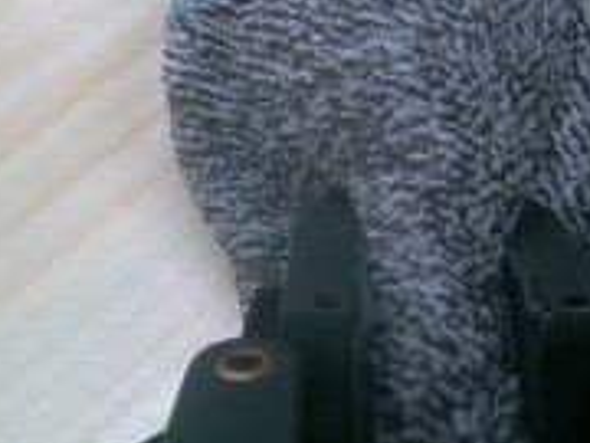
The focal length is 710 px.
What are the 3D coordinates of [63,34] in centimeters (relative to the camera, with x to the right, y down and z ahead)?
(-4.6, -3.7, 14.6)

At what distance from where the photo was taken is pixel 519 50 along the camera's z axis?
0.279ft

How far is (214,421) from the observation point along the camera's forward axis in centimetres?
6.2

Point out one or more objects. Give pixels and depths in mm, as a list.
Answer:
- bunched grey terry cloth [404,60]: 82 mm

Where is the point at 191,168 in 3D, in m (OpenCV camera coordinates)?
(-0.014, -0.007, 0.099)

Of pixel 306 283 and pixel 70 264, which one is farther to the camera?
pixel 70 264

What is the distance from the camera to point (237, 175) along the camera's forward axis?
94 mm

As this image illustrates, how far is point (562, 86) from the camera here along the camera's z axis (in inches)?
3.52

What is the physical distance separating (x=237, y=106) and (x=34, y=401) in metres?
0.064

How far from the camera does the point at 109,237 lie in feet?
0.430

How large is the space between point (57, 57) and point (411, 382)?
0.103 metres

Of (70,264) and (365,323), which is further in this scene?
(70,264)

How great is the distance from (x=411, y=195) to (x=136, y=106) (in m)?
0.075

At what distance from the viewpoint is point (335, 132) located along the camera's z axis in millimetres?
86

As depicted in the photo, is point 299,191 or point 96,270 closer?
point 299,191

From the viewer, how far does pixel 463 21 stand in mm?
82

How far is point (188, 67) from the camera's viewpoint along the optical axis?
0.304ft

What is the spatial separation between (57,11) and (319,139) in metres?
0.085
